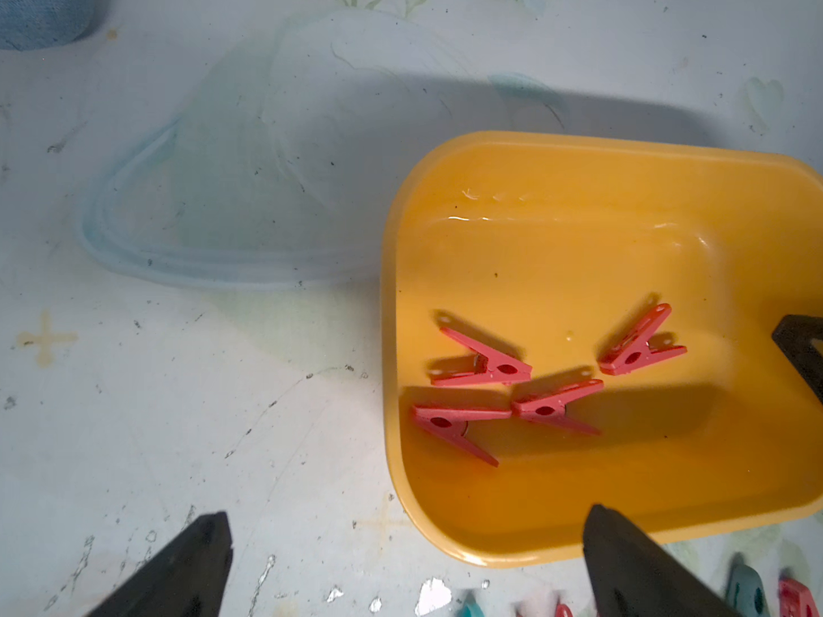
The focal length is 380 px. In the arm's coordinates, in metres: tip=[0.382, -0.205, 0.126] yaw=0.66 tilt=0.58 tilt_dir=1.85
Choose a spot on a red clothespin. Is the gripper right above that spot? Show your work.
Red clothespin: pixel (631, 356)
Where the gripper would land: (358, 413)
Offset right in the picture ≈ 0.166 m
Offset up in the picture ≈ 0.024 m
Picture right, in the arm's axes = (cos(yaw), sin(yaw)) = (cos(0.66), sin(0.66)) = (0.790, 0.613)
Picture up, in the arm's axes = (-sin(yaw), cos(yaw)) = (-0.613, 0.790)
Move = offset right · picture right + offset up · picture up = 0.166 · (0.790, 0.613) + 0.024 · (-0.613, 0.790) = (0.116, 0.121) m
New position = tip + move = (0.382, -0.205) + (0.116, 0.121) = (0.498, -0.084) m
Distance to move = √(0.116² + 0.121²) = 0.168 m
Lined up (within 0.02 m)? 0.168 ≥ 0.02, so no
